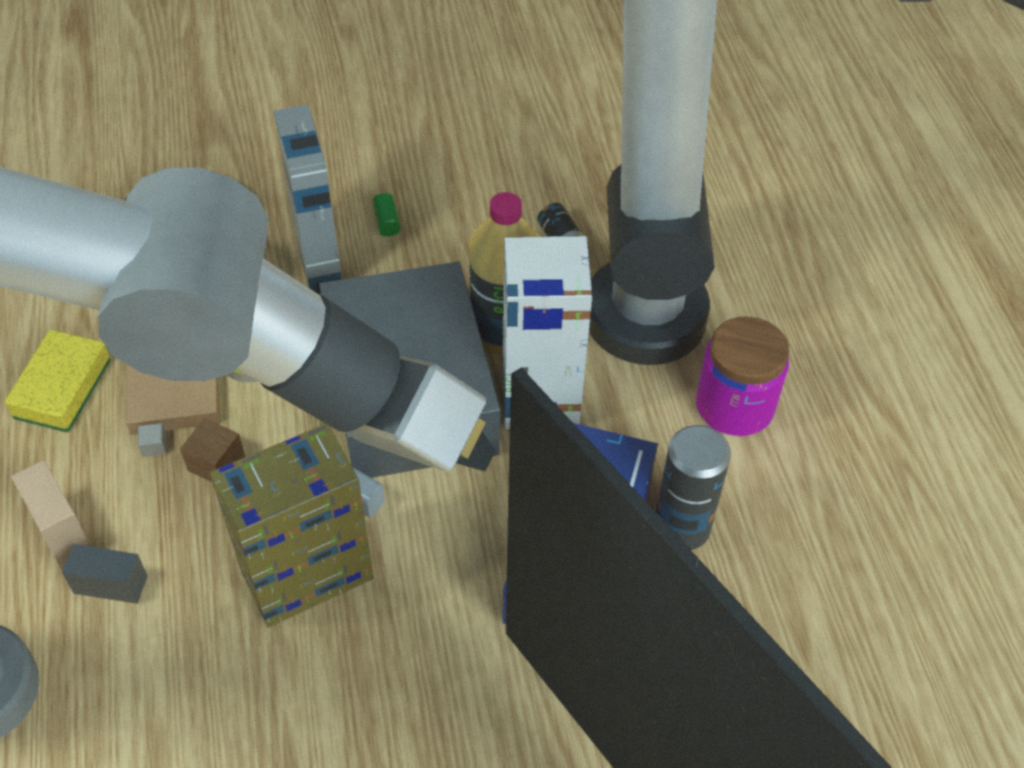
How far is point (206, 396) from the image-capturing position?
4.188 ft

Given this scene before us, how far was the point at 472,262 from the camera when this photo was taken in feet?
4.112

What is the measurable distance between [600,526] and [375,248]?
702 mm

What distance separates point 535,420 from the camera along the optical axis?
0.792 metres

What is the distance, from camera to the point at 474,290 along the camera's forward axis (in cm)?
128.1

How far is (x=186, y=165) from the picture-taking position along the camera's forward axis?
149.0cm

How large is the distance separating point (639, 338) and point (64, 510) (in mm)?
560

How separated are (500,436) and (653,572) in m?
0.534

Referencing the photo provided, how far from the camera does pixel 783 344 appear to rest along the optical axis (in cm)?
122.4

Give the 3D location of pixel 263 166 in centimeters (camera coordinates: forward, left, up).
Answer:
(149.1, 28.0, 24.5)

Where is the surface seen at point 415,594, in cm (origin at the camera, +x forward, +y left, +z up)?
(117.8, 8.6, -18.8)

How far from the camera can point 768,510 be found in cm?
123.4

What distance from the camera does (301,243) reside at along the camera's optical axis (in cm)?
131.8

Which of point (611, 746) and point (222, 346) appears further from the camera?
point (611, 746)

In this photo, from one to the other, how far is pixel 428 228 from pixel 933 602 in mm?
646

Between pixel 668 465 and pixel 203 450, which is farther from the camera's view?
pixel 203 450

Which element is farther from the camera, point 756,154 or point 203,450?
point 756,154
